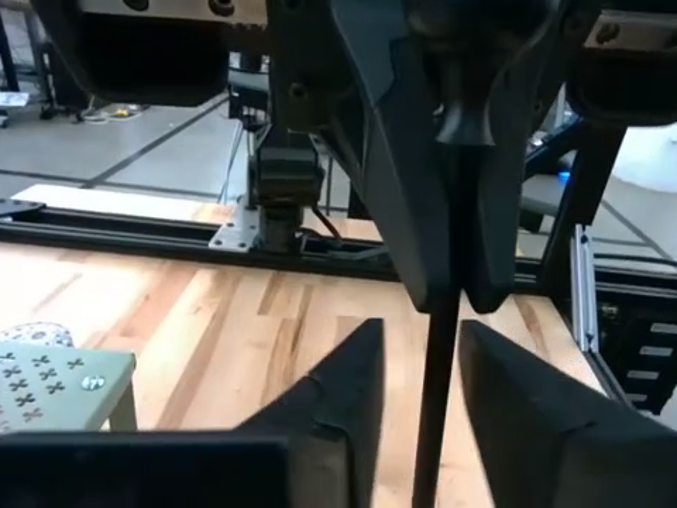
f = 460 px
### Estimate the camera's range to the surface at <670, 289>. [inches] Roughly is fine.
Its depth is about 25 in.

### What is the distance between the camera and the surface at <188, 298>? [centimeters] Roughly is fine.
Its depth is about 54 cm.

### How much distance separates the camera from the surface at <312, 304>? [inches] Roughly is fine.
22 in or so.

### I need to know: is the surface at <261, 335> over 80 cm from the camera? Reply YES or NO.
NO

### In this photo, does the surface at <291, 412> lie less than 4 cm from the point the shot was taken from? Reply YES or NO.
NO

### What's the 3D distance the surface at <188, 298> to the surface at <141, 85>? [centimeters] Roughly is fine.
~44 cm

